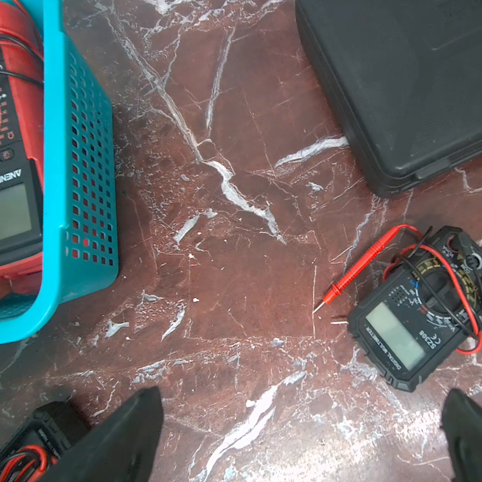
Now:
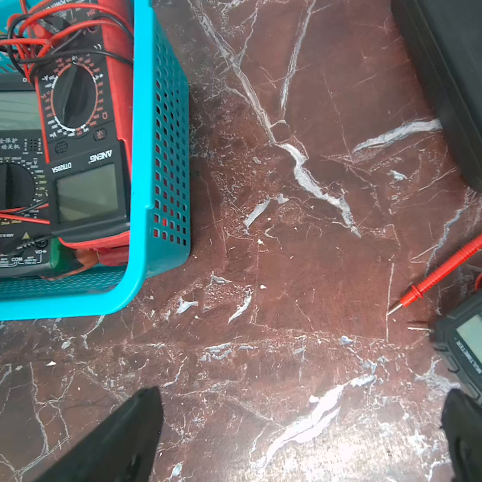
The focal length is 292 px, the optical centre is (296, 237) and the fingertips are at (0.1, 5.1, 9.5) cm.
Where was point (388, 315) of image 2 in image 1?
[314, 313]
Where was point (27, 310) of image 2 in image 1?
out of view
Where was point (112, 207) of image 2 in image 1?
[23, 230]
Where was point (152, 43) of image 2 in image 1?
[64, 64]
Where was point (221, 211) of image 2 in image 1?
[150, 229]
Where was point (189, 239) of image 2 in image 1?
[117, 259]
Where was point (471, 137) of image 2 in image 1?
[366, 151]
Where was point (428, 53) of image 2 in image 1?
[328, 80]
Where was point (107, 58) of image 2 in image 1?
[9, 78]
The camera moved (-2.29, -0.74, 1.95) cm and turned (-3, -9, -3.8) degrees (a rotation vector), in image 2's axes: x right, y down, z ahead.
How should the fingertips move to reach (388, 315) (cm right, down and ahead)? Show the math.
Match in image 1: (314, 313)
Lens distortion: small
Corrected for the turn = (314, 313) rotated by (3, 9, 3.8) degrees = (356, 301)
Shift in x = 356 - 388 = -32 px
Pixels from centre = 356 - 296 = 60 px
Depth = (focal length · move right - pixels from centre · move ahead) / shift = (292 · (-2.29) - 60 · 1.95) / (-32) = (-668.68 - 117) / (-32) = -785.68 / (-32) = 24.6 cm
Right of the camera ≈ 7.7 cm
Down from the camera ≈ 6.1 cm
Offset = (right, down, depth) - fingertips = (7.7, 6.1, 24.6) - (0.1, 5.1, 9.5) = (7.6, 1.0, 15.1) cm
Between the fingers? no
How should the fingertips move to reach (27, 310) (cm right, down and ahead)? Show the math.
Match in image 1: out of view, so can't triangulate
Depth ≈ 20.5 cm
Right of the camera ≈ -19.0 cm
Down from the camera ≈ 4.8 cm
Offset = (right, down, depth) - fingertips = (-19.0, 4.8, 20.5) - (0.1, 5.1, 9.5) = (-19.1, -0.3, 11.0) cm
Between the fingers? no
